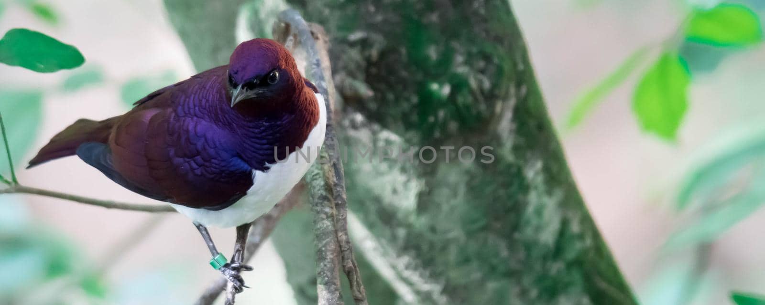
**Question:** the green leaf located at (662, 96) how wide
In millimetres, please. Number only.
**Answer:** 30

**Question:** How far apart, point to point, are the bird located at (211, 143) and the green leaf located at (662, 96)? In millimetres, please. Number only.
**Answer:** 254

